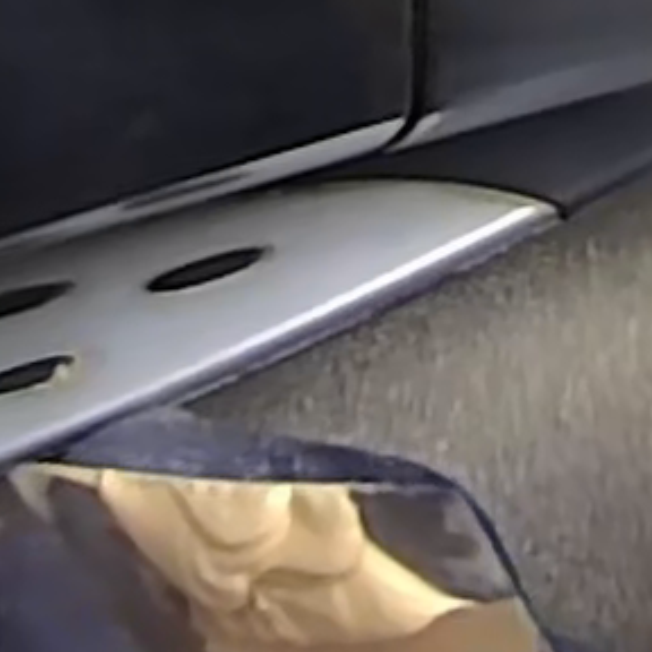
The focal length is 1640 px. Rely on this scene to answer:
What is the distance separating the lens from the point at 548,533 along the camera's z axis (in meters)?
0.887

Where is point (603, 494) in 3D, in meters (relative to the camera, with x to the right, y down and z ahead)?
(0.150, 0.091, 0.882)

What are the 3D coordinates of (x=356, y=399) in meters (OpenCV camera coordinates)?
(0.017, 0.041, 0.916)

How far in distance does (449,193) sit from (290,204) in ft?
0.198

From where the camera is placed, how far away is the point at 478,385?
90.0cm

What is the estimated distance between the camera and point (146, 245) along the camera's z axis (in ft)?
2.094

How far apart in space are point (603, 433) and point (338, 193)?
31.6cm

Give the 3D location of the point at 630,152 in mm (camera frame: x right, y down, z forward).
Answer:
(114, -65, 610)

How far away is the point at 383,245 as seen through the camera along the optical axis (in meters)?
0.634

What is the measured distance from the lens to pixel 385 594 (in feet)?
0.798

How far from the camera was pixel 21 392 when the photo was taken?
25.39 inches

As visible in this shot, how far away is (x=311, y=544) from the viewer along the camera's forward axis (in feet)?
0.785

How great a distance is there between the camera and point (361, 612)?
24.5 cm

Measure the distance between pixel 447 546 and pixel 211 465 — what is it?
382mm

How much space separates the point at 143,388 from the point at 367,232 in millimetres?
106

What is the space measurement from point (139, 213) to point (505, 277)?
0.330 m

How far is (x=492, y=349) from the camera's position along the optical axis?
0.900 metres
